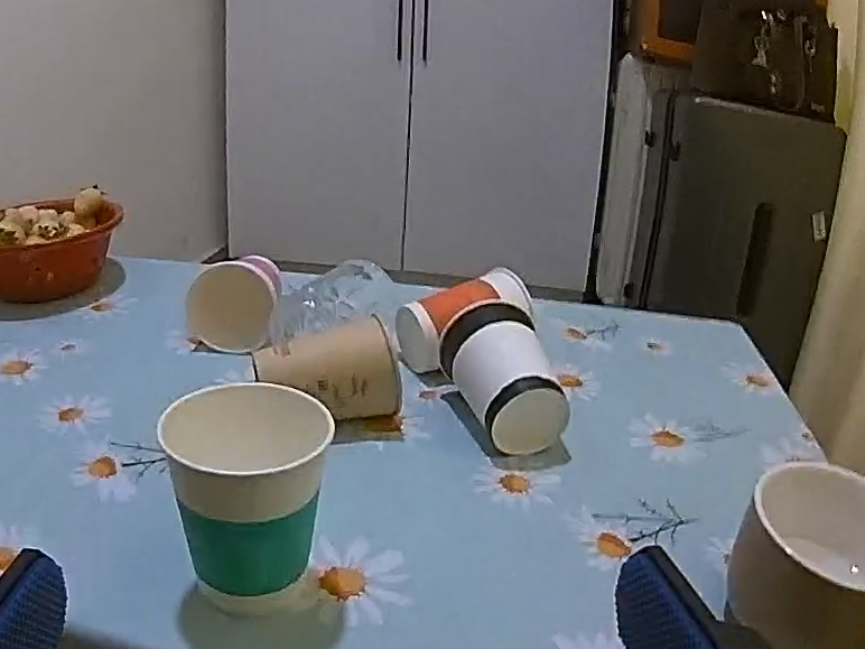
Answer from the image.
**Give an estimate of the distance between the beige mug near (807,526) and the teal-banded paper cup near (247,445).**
roughly 302 millimeters

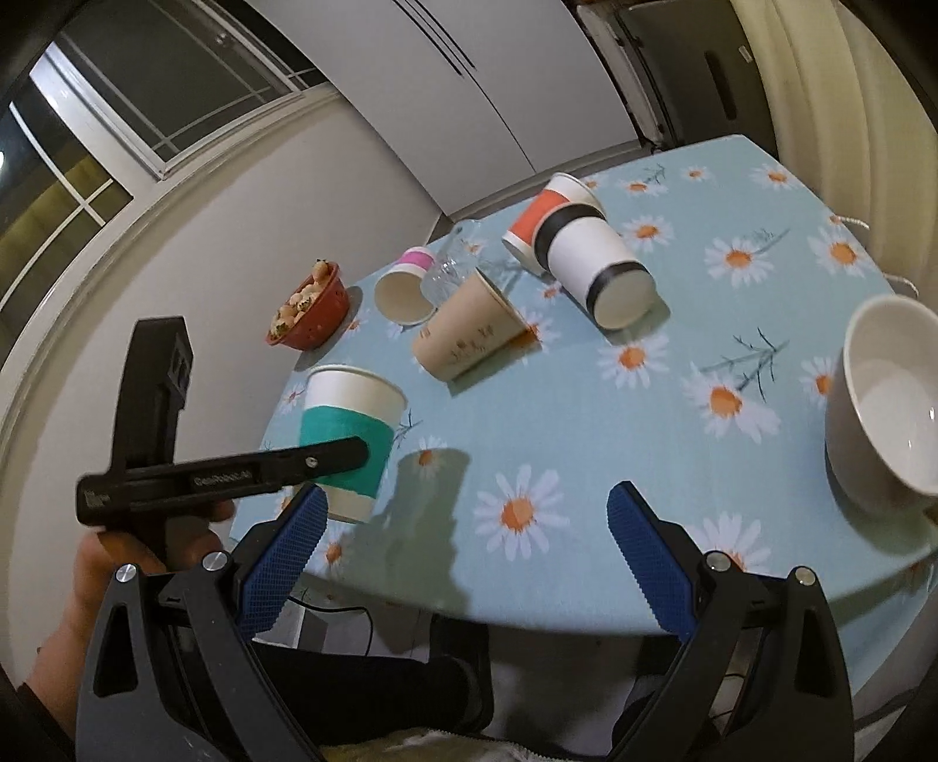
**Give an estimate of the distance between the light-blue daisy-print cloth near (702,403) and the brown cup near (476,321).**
roughly 177 millimeters

